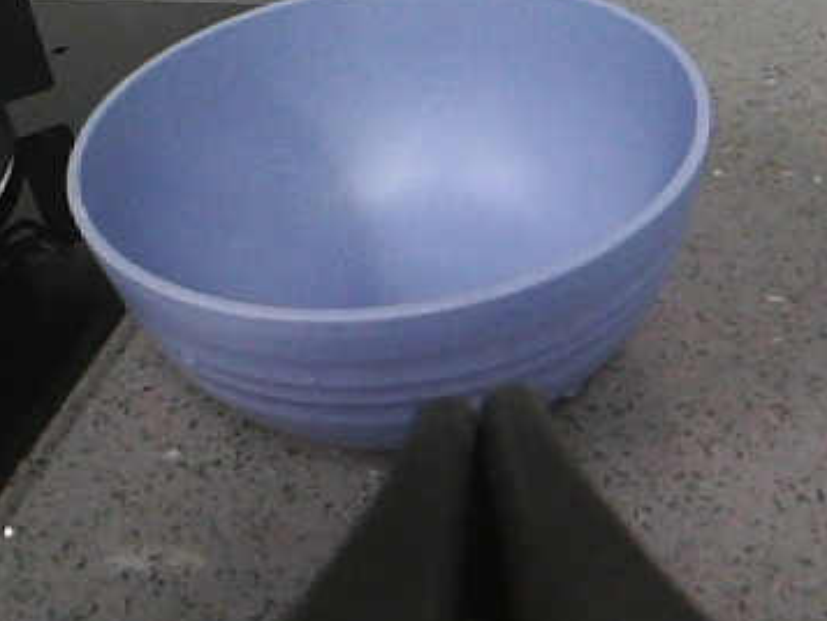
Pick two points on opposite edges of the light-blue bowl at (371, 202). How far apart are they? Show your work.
True span ≈ 13.0 cm
Edge pixels: (116, 287), (708, 116)
Span in pixels = √((708 - 116)² + (287 - 116)²) = 616 px
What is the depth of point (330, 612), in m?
0.075
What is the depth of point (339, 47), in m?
0.325
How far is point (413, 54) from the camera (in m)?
0.330
